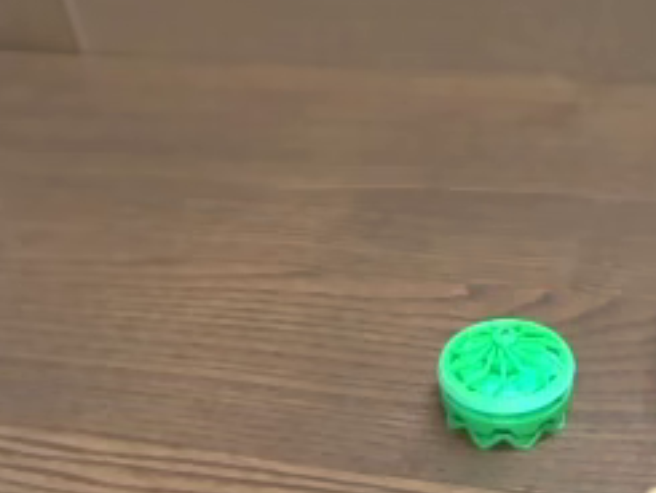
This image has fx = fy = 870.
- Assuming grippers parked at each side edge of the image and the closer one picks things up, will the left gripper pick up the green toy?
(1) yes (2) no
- 2
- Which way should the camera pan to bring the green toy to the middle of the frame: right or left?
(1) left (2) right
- 2
